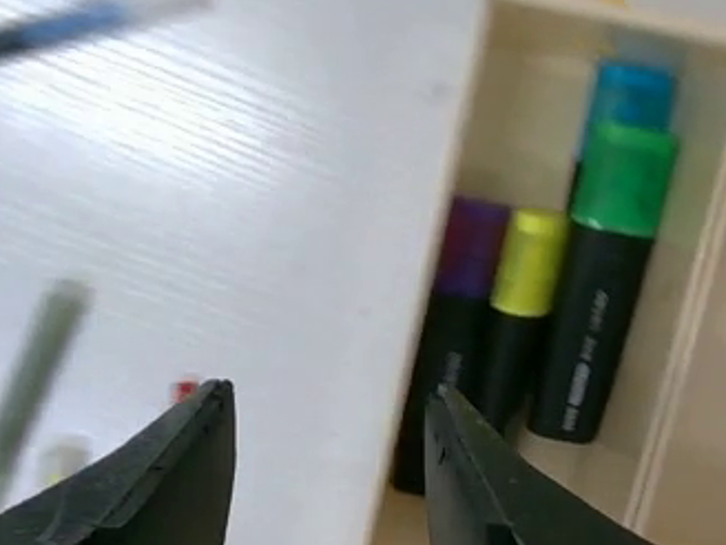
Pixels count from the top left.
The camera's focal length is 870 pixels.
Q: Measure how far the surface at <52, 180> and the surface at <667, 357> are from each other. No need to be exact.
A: approximately 22 cm
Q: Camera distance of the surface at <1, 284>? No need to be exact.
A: approximately 33 cm
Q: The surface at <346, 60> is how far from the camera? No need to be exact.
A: approximately 31 cm
